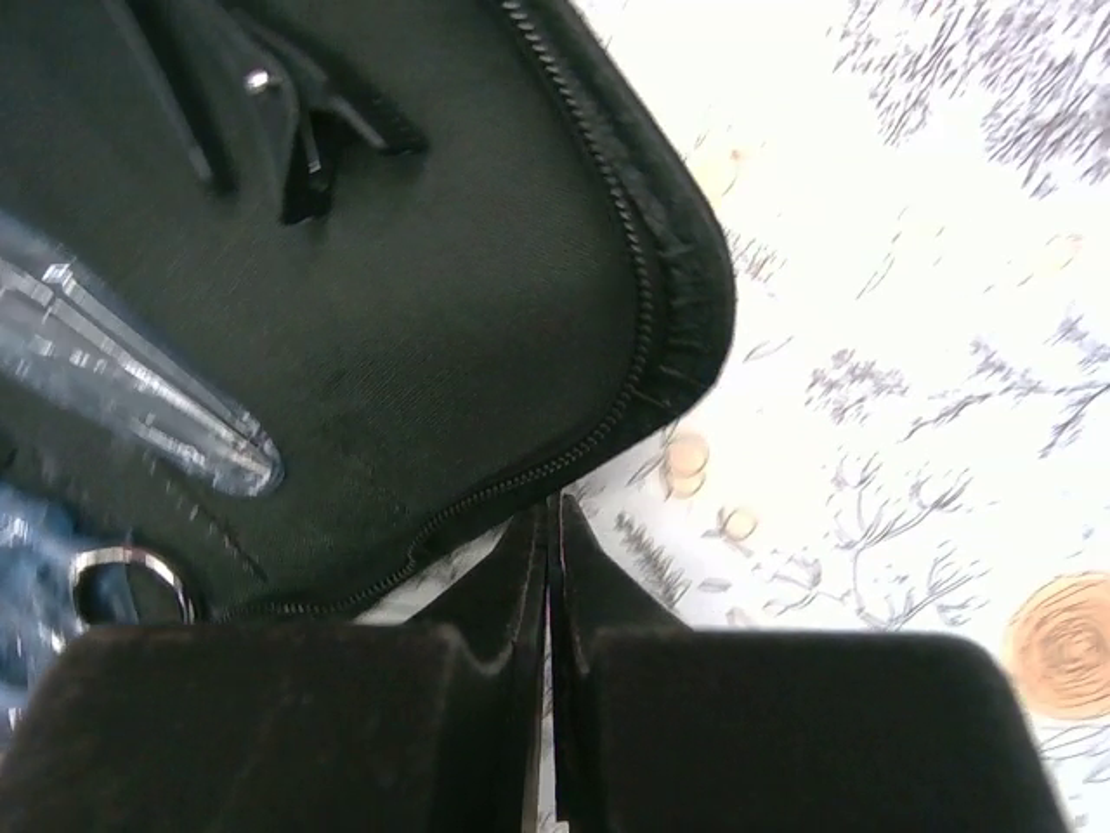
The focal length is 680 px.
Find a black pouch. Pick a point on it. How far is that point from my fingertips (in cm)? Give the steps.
Where the fingertips would meet: at (549, 512), depth ≈ 14.9 cm
Black pouch: at (498, 299), depth ≈ 13.7 cm
Ahead = object depth - fingertip depth = 13.7 - 14.9 = -1.2 cm
Right of the fingertips ≈ -1.0 cm
Down from the fingertips ≈ -4.4 cm
Distance = √(ahead² + right² + down²) = √((-1.2)² + (-1.0)² + (-4.4)²) = 4.7 cm
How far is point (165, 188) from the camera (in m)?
0.132
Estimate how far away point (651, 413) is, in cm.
14.3
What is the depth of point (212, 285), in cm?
13.6
